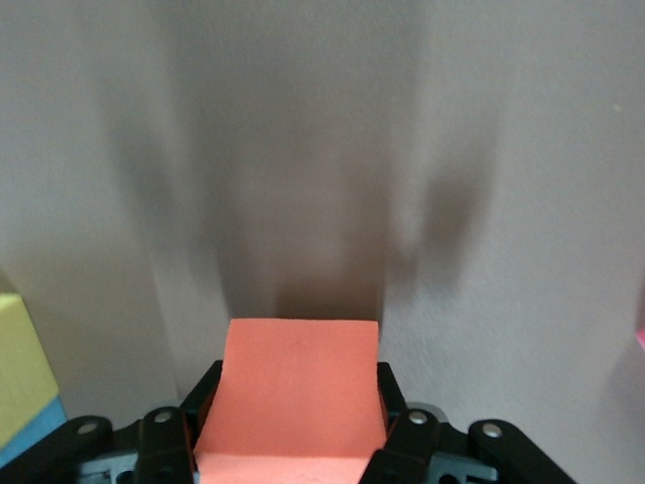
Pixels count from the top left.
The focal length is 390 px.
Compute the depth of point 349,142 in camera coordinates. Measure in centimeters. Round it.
It's roughly 14 centimeters from the lens.

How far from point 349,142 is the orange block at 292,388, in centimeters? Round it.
~9 centimeters

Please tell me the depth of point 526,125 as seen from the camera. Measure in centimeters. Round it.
13 centimeters.

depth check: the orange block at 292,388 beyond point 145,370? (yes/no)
no

